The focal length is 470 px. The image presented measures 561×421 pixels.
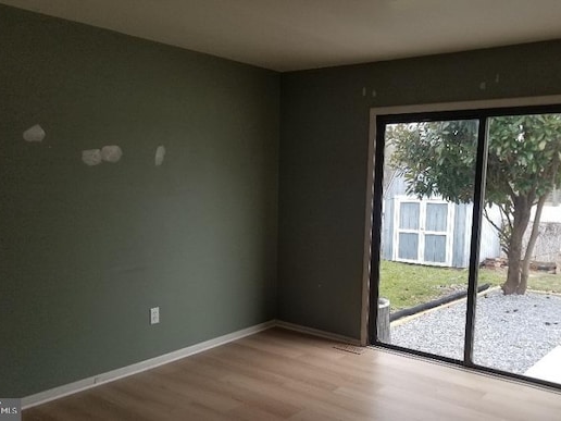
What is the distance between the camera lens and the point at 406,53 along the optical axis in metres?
3.41

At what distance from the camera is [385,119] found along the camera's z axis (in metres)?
3.70

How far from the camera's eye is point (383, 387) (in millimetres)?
3081

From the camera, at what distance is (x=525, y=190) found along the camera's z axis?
3.14 metres

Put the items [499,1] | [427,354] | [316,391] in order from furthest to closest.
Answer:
[427,354] → [316,391] → [499,1]

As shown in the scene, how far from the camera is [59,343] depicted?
2927mm

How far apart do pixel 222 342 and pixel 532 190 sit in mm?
2621

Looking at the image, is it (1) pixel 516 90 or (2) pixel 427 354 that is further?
(2) pixel 427 354

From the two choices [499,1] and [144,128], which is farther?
[144,128]

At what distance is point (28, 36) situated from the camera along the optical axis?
8.83 feet

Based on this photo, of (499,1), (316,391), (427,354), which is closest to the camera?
(499,1)

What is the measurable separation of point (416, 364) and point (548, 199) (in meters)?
1.50

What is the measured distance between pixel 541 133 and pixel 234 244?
243 cm

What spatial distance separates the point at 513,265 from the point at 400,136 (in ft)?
4.18

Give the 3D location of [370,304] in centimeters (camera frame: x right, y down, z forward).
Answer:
(74, 77, 385)

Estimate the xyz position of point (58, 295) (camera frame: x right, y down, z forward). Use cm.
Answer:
(-133, 51, 290)

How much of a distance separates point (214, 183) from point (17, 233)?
145 cm

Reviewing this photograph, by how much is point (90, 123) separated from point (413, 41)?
6.99 feet

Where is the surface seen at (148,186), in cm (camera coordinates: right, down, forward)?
(-91, -17, 331)

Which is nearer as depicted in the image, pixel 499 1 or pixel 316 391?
pixel 499 1

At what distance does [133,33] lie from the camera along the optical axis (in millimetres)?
3094

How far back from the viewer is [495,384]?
3128 mm

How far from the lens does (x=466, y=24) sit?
266cm
